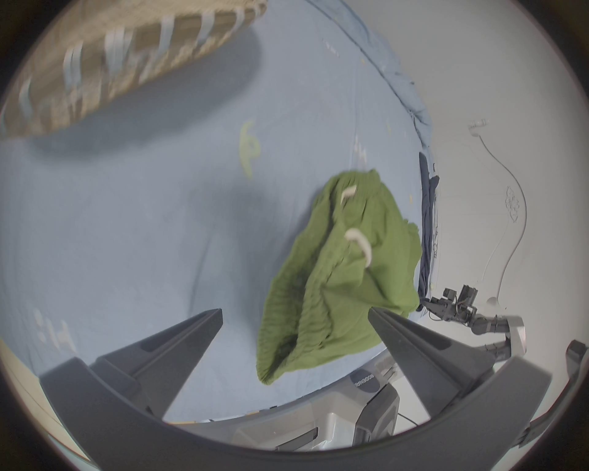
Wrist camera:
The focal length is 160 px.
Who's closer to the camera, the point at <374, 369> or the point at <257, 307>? The point at <257, 307>.
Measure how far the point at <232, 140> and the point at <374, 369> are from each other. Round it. 52 cm.
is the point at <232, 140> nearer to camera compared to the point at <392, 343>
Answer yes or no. No.
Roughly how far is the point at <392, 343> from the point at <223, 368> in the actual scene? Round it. 14 cm.
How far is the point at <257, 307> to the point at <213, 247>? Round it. 7 cm.
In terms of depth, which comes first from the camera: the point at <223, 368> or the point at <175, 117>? The point at <175, 117>.
